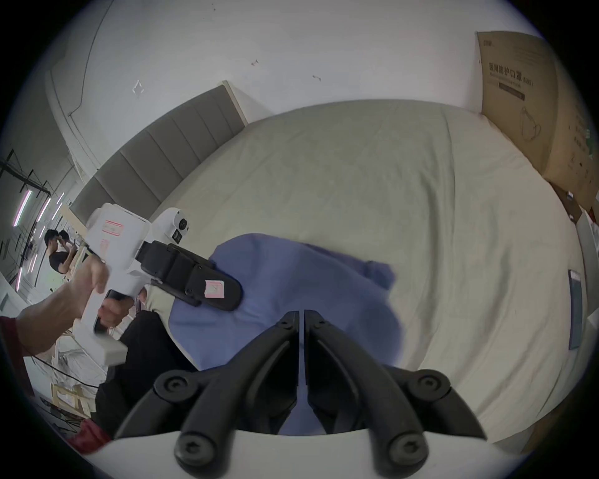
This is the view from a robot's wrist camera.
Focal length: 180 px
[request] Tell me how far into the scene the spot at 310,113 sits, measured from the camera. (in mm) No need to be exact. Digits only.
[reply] 690
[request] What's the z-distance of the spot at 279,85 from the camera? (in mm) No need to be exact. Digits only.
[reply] 786
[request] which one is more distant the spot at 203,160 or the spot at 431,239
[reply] spot at 203,160
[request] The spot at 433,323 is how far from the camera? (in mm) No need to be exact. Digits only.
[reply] 125
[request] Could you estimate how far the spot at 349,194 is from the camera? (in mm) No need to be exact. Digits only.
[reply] 267
